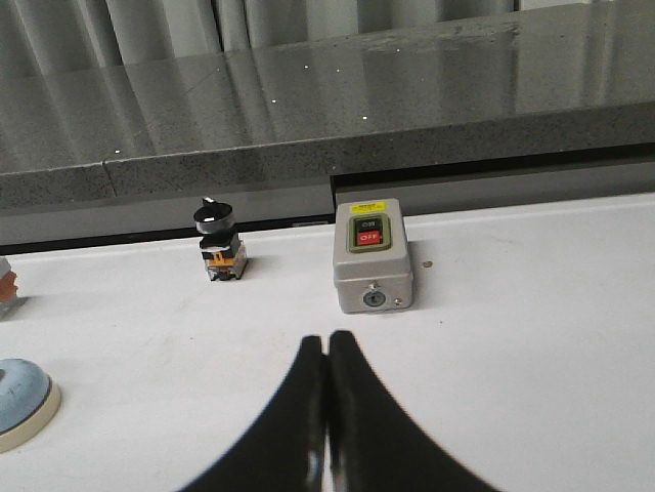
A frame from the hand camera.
**How about the grey switch box, does it exceed 30 mm across?**
Yes

